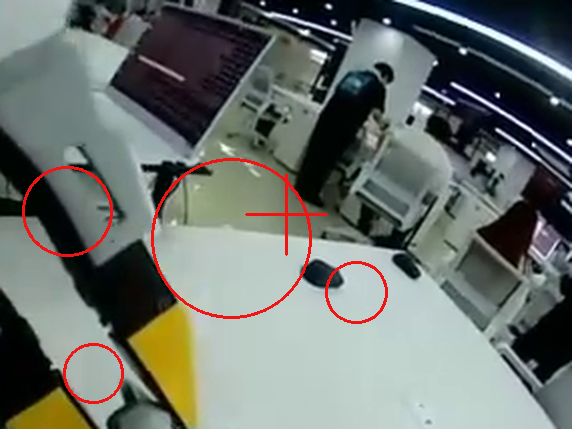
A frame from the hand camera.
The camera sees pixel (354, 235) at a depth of 11 ft.
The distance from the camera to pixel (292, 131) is 15 ft.
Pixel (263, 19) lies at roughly 19 ft from the camera.
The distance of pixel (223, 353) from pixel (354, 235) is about 10 ft.
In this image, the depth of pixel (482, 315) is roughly 7 ft.
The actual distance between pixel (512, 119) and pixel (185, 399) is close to 22 ft.
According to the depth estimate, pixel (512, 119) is 18 ft from the camera.
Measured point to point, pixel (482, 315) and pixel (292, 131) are 9 ft apart.
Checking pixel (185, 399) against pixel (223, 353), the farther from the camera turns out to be pixel (223, 353).
